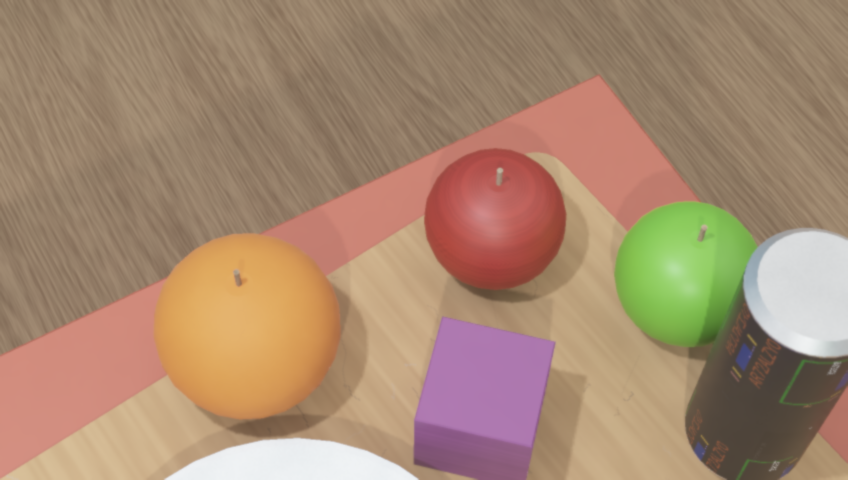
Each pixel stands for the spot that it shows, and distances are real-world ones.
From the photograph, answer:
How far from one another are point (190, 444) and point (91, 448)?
1.70 inches

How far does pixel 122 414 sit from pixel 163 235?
0.855 m

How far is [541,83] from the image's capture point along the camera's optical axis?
5.119ft

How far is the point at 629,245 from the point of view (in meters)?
0.608

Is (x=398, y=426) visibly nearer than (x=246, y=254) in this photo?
No

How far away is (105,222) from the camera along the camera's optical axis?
1461mm

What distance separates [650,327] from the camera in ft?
1.988

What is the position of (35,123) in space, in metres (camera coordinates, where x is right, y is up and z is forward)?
(-0.428, 0.128, 1.525)

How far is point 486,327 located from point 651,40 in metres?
1.072

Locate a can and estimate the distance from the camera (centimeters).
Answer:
(774,359), 50.1 centimeters

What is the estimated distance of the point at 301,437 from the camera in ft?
1.998

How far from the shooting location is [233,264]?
1.870 feet

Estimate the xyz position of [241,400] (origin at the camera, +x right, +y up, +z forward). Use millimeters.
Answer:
(-75, -66, 569)

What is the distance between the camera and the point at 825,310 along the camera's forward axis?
1.614 ft

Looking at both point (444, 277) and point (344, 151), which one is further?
point (344, 151)

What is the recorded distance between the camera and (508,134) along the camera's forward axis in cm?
69.7

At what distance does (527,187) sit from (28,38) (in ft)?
3.666

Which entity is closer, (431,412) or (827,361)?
(827,361)
